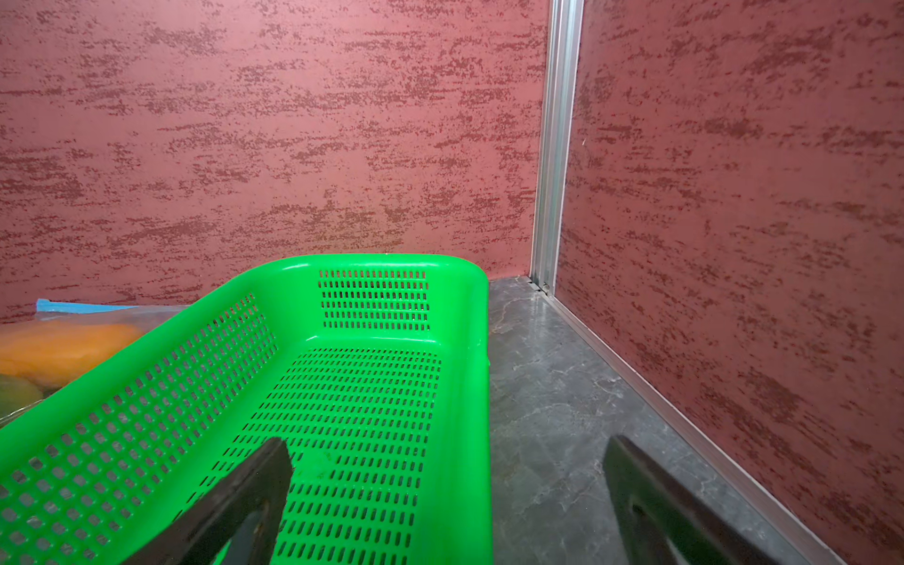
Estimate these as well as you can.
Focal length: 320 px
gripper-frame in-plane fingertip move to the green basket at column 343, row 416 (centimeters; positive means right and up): -10, -15
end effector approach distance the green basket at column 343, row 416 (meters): 0.14
